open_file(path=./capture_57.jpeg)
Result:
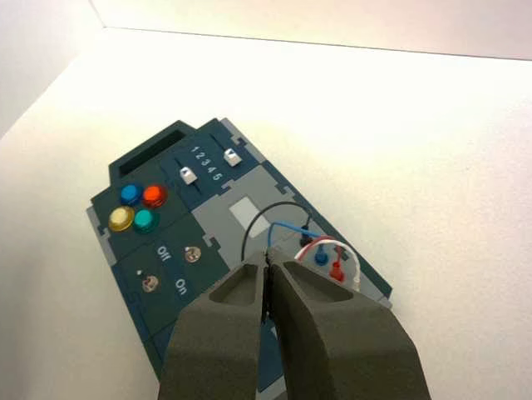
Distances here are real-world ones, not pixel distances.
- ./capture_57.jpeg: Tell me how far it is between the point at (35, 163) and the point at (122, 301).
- about 14.3 inches
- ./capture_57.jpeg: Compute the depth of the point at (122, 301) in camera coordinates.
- about 18.1 inches
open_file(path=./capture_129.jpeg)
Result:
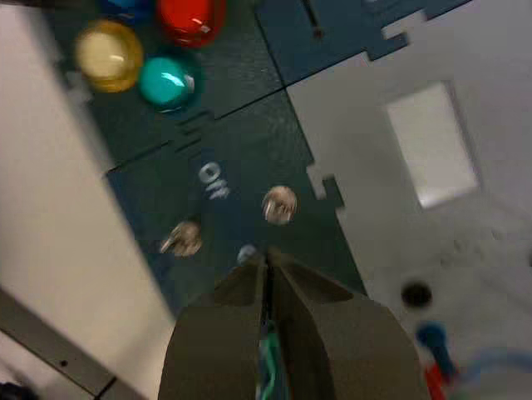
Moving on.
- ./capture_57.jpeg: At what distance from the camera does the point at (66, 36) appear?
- about 30.4 inches
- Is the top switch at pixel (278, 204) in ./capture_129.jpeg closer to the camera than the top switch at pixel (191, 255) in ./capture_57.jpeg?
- yep
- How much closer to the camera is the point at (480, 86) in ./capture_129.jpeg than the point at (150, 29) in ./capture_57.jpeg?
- 25.7 inches
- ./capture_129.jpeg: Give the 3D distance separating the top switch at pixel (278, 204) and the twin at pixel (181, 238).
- about 2.2 inches
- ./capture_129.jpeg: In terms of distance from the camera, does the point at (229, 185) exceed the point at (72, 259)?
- nope
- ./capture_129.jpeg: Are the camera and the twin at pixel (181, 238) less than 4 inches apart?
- nope
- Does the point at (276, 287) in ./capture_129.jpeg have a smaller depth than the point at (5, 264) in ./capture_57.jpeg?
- yep
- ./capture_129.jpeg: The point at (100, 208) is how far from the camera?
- about 11.6 inches
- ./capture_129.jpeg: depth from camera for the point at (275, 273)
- about 4.6 inches
